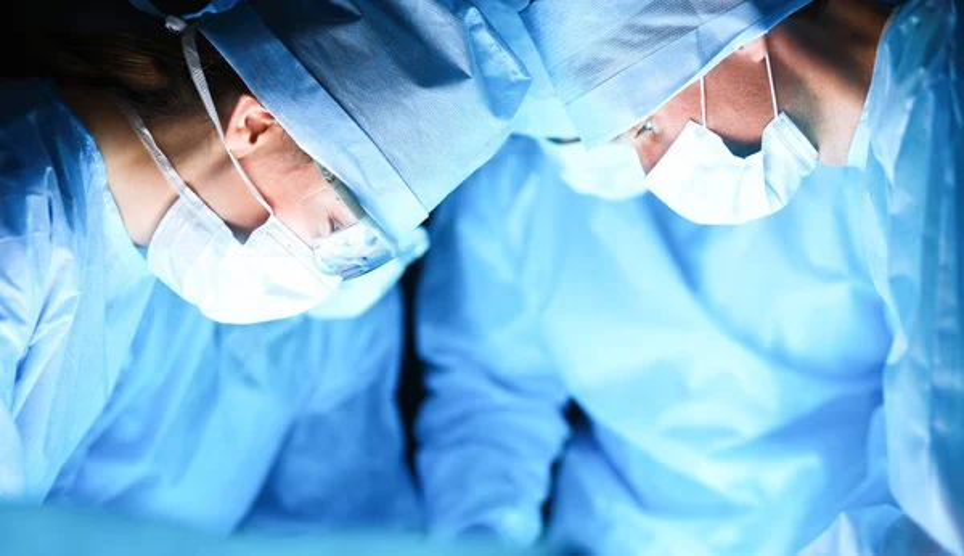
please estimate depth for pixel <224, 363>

~121.8 centimetres

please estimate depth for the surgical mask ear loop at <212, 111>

~101.2 centimetres

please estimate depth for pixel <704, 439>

~121.7 centimetres

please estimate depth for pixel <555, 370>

~131.9 centimetres

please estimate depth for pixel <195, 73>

~100.8 centimetres

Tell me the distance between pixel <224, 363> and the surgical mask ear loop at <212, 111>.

~28.6 centimetres

